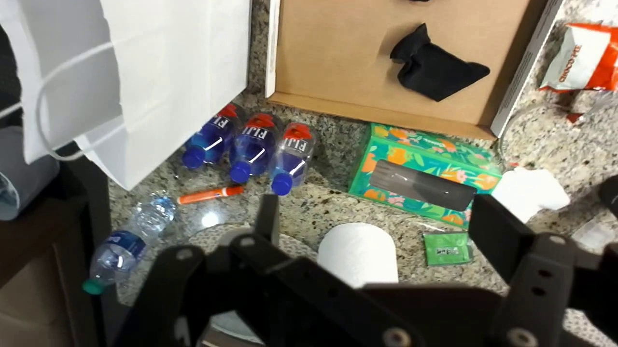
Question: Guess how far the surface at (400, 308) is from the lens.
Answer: 8.8 cm.

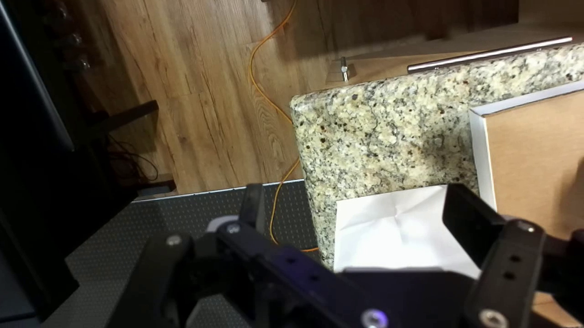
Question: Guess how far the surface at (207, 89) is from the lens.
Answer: 126.3 cm.

